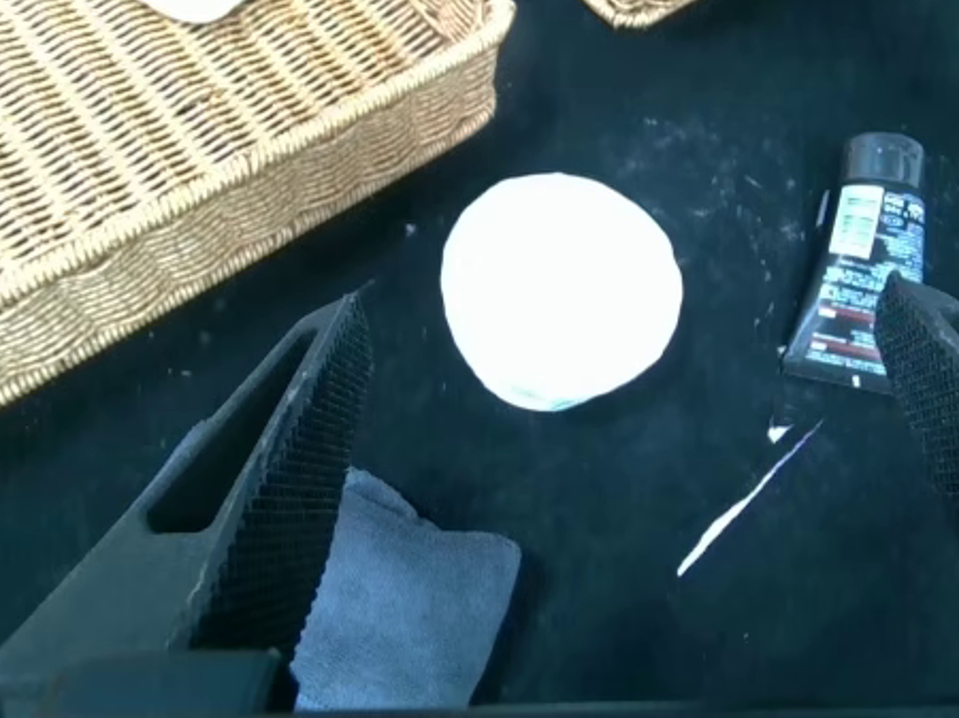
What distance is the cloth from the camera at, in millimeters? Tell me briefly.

231 mm from the camera.

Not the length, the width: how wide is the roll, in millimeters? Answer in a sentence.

It measures about 105 mm.

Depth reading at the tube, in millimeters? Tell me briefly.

Roughly 338 mm.

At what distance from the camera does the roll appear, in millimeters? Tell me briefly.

Around 293 mm.

